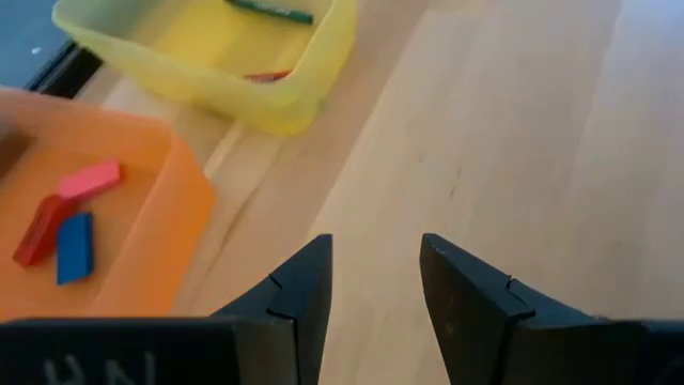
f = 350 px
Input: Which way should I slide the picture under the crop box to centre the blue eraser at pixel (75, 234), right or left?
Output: right
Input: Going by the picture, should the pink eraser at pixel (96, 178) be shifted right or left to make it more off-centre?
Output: left
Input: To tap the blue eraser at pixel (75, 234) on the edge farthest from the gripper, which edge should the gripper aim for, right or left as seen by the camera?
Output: left
